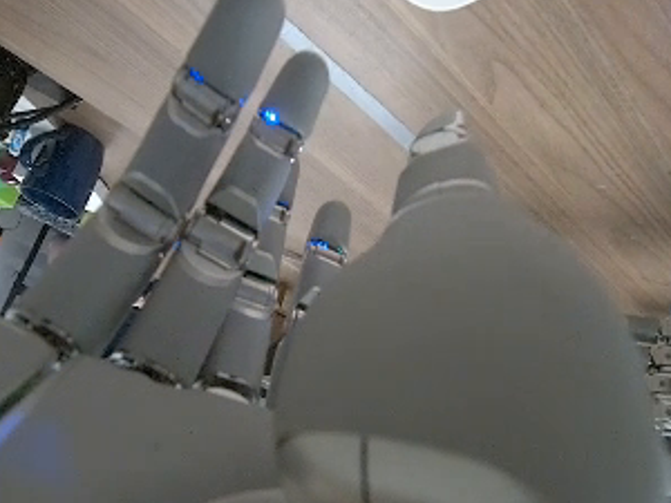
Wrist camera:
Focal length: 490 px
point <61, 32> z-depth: 42 cm.
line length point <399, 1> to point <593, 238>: 29 cm.
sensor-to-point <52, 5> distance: 40 cm.
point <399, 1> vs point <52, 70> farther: Point <52, 70>.
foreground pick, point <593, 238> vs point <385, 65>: Point <385, 65>.
